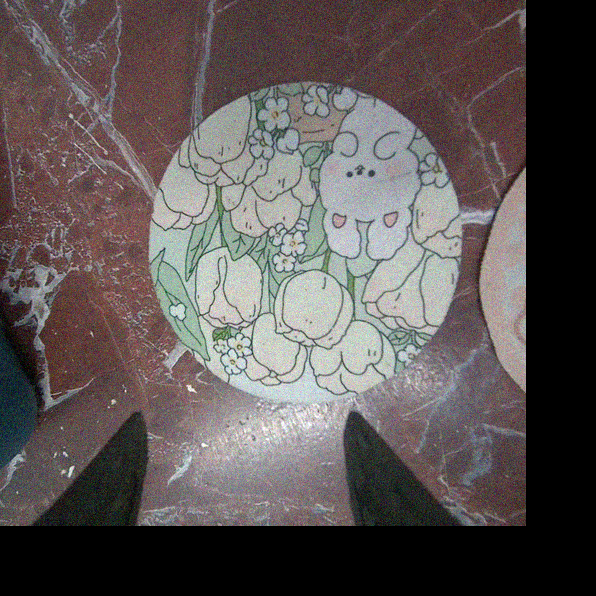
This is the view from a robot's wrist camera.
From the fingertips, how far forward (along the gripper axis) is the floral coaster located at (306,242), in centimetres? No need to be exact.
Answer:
about 10cm
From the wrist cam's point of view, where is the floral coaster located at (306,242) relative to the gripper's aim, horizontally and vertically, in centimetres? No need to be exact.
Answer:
right: 4cm and up: 2cm
